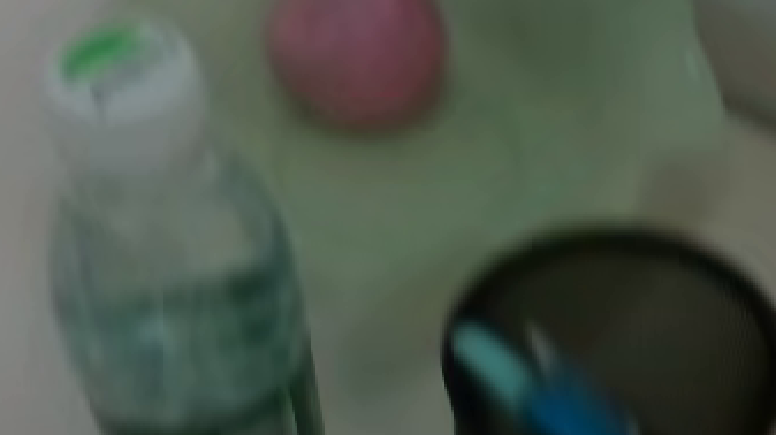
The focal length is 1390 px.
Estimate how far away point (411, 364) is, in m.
0.455
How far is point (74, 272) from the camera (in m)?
0.317
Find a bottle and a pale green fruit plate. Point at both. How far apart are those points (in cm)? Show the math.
Bottle: at (178, 311), depth ~ 32.2 cm
Pale green fruit plate: at (579, 88), depth ~ 51.7 cm
Offset across the image ~ 12.7 cm
Depth offset = 51.7 - 32.2 = 19.5 cm
Distance = sqrt(offset across the image**2 + depth offset**2) = sqrt(12.7**2 + 19.5**2) = 23.3 cm
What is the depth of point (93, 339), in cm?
32.6
